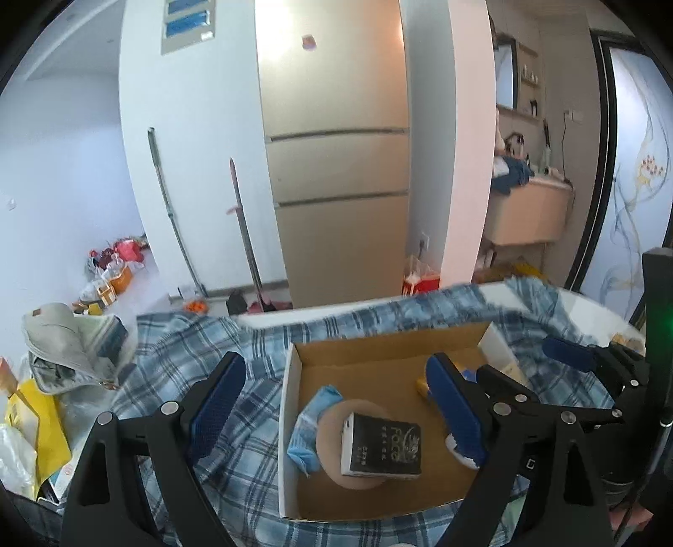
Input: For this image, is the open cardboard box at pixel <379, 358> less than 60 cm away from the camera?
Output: Yes
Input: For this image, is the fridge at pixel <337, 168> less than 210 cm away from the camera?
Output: Yes
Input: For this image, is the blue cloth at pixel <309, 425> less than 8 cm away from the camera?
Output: No
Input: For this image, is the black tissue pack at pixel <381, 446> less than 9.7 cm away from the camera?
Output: No
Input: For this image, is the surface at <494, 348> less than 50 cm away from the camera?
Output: Yes
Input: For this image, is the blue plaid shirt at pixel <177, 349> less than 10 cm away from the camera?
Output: No
